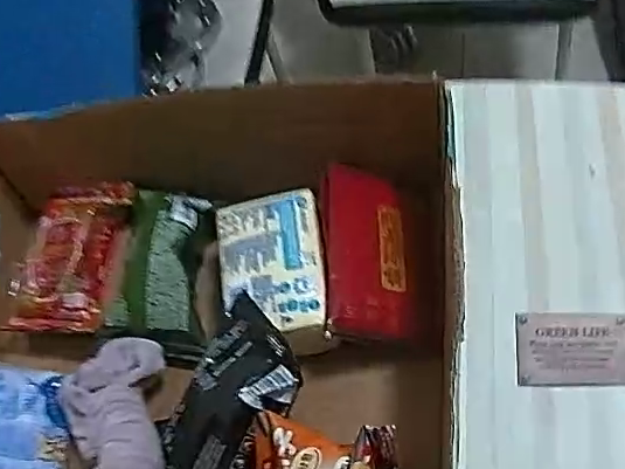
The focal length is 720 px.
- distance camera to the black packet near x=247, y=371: 37.6 cm
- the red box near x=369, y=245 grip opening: 5.8 cm
